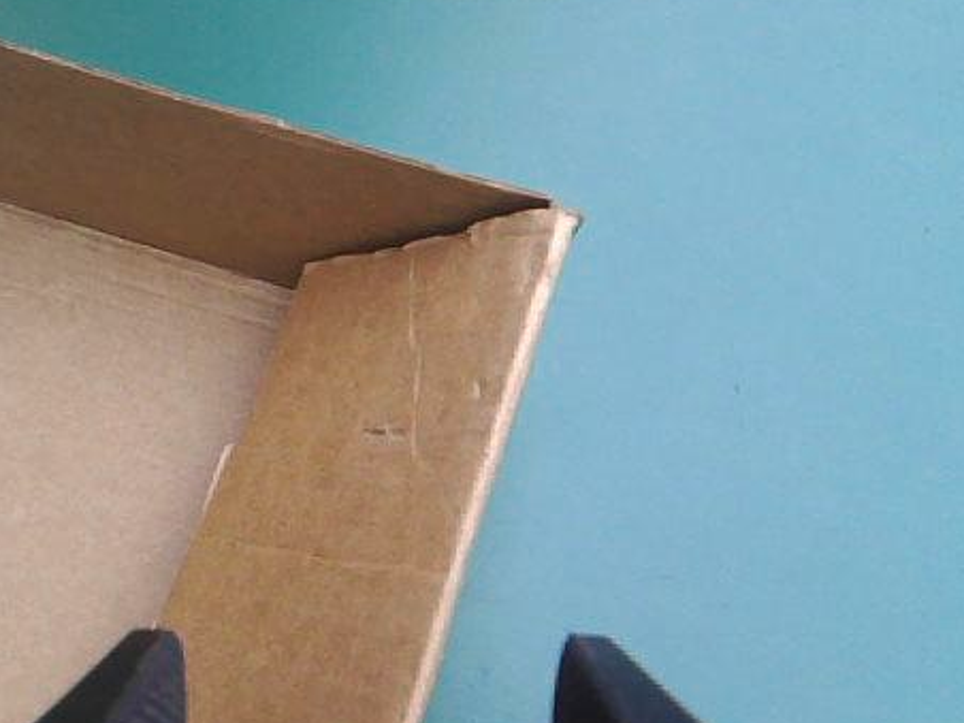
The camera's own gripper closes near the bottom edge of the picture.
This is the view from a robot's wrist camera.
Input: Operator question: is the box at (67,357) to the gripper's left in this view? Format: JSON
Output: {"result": true}
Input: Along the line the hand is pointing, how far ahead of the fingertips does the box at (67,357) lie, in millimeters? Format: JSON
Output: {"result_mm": 220}
